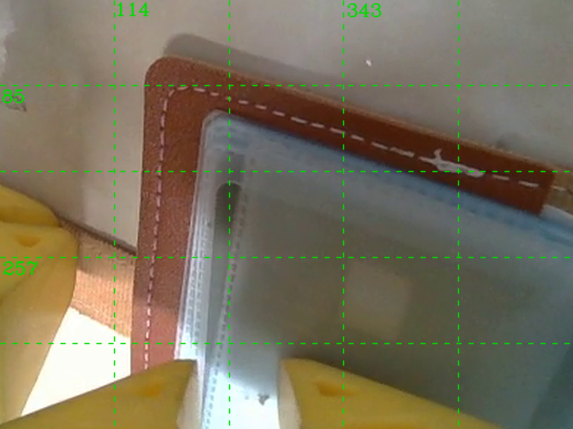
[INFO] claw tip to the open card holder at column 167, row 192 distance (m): 0.034
